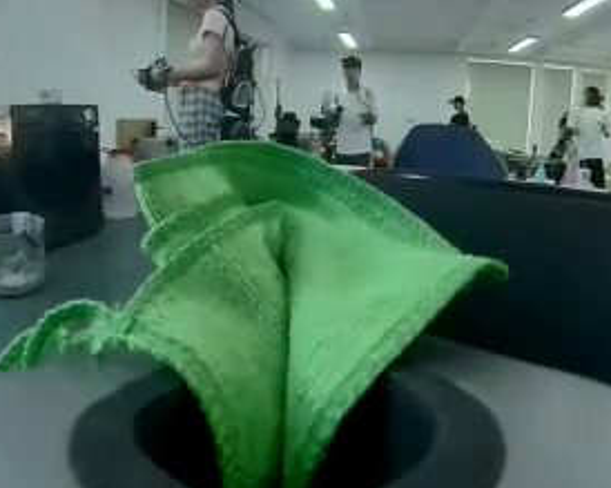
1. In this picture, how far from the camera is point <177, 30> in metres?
3.27 m.
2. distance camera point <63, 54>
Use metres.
2.08 m.
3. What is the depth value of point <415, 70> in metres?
5.48 m.
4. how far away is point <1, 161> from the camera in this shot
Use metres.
1.44 m.
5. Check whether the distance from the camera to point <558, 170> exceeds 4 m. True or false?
False.
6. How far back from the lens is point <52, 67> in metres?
2.03 m.
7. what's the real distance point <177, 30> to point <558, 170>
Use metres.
4.03 m.
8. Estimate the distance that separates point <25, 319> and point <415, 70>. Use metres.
6.42 m.
